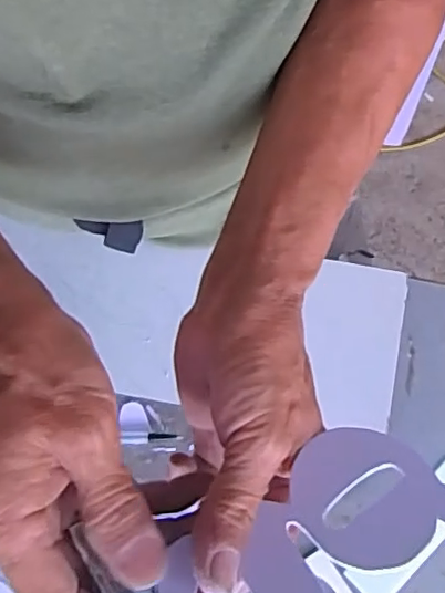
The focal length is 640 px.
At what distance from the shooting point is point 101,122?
12.76 inches

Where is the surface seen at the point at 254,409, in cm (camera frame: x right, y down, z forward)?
(1.4, 4.7, 27.1)

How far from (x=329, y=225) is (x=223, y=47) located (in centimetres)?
10.6

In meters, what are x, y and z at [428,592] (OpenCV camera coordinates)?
(0.162, 0.230, 0.502)

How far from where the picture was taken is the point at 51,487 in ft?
0.829

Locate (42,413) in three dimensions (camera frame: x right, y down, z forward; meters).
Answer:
(-0.068, 0.044, 0.247)

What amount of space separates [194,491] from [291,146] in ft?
0.607

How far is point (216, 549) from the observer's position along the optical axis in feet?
0.835

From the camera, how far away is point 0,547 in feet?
0.791

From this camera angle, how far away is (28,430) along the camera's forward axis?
0.805 ft

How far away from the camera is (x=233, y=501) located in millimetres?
264

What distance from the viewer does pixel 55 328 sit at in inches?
10.46

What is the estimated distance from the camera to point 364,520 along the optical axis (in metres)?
0.274

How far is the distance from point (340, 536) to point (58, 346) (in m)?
0.141

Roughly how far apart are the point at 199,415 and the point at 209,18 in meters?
0.198

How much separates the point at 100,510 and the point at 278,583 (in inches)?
3.09

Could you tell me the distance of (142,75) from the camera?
0.312 metres
